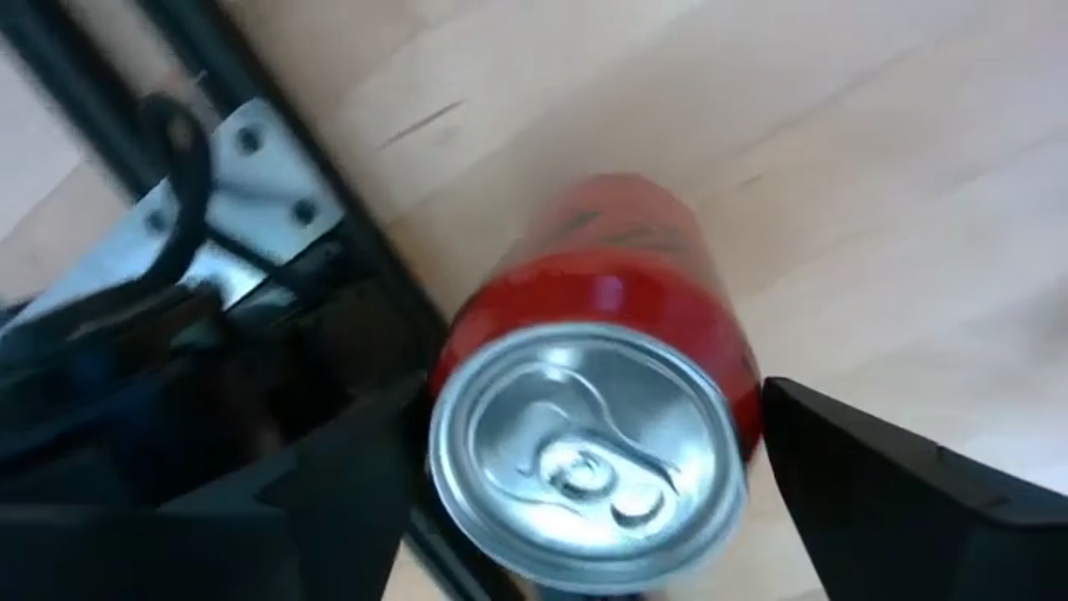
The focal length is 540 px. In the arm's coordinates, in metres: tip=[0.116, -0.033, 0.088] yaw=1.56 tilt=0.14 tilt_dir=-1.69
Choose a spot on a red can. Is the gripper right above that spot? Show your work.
Red can: pixel (583, 334)
Spot straight below the gripper: (588, 401)
Gap right in the picture ~ 0.000 m
Gap up in the picture ~ 0.021 m
Picture right, in the arm's axes = (cos(yaw), sin(yaw)) = (cos(1.56), sin(1.56)) = (0.011, 1.000)
Picture up, in the arm's axes = (-sin(yaw), cos(yaw)) = (-1.000, 0.011)
Move = gap right * picture right + gap up * picture up = 0.000 * (0.011, 1.000) + 0.021 * (-1.000, 0.011) = (-0.021, 0.000) m
Target = tip + move = (0.116, -0.033) + (-0.021, 0.000) = (0.095, -0.033) m
Distance to move = sqrt((-0.021)**2 + 0.000**2) = 0.021 m
Lined up (within 0.02 m)? 0.021 >= 0.02, so no
